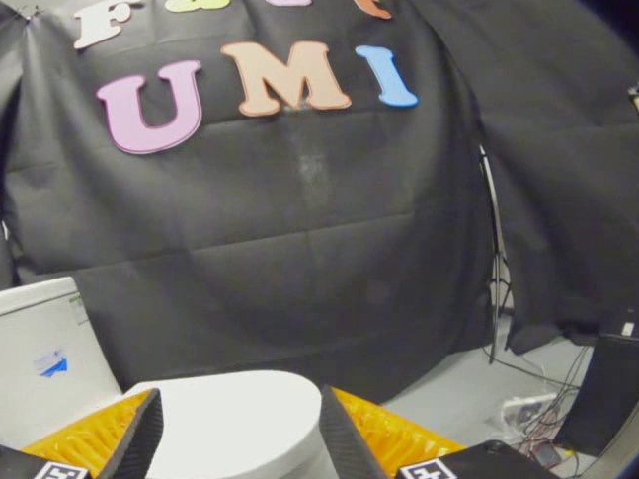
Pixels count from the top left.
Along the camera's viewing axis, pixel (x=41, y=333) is 38.4 cm out.
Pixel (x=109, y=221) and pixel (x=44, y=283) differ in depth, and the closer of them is pixel (x=44, y=283).
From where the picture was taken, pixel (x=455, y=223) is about 99.0 cm away.
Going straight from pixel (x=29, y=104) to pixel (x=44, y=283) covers 72.2 cm.
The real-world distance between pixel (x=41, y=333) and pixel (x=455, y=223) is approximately 112.8 cm.
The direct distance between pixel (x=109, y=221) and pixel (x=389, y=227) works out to 75.9 cm.
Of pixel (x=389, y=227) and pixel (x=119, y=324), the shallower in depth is pixel (x=119, y=324).
